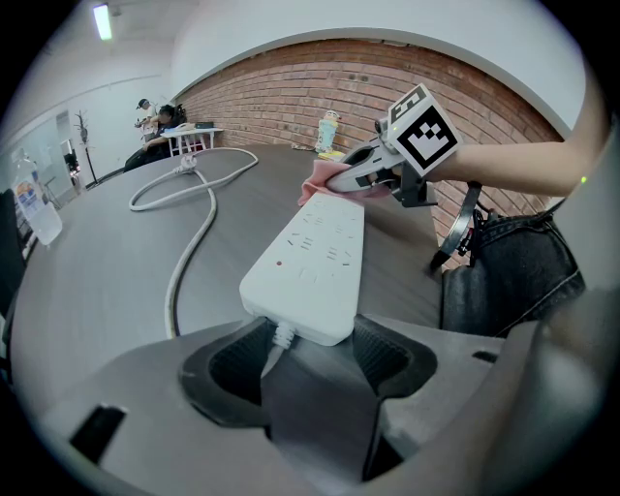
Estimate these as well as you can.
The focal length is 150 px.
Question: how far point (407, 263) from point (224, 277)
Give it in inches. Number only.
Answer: 9.4

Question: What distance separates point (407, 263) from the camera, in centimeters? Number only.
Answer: 19.6

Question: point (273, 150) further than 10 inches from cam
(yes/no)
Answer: Yes.

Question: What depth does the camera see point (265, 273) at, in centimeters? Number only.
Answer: 10.5

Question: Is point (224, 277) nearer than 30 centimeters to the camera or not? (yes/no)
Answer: Yes.

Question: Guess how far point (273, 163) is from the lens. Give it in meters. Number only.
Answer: 0.406

